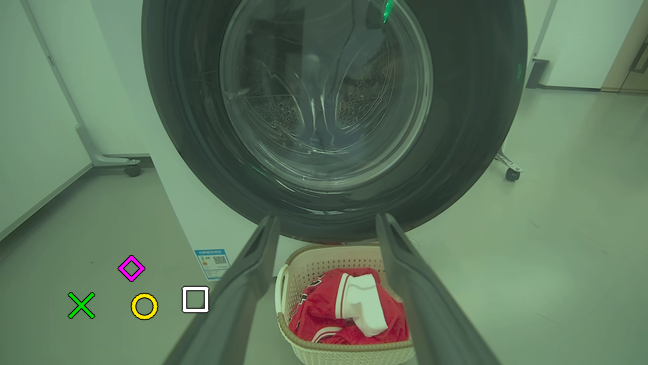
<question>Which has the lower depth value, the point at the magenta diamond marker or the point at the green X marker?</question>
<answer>the point at the green X marker</answer>
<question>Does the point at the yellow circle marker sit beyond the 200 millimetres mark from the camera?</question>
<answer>yes</answer>
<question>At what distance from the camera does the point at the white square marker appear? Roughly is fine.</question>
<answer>about 523 millimetres</answer>
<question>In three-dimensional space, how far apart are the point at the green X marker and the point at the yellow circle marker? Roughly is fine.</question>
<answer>about 123 millimetres</answer>
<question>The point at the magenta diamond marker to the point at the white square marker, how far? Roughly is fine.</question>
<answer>about 177 millimetres</answer>
